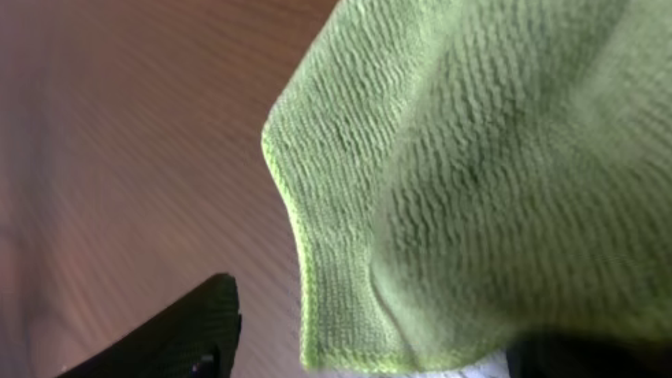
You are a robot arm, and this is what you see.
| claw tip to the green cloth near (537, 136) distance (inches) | 2.1 |
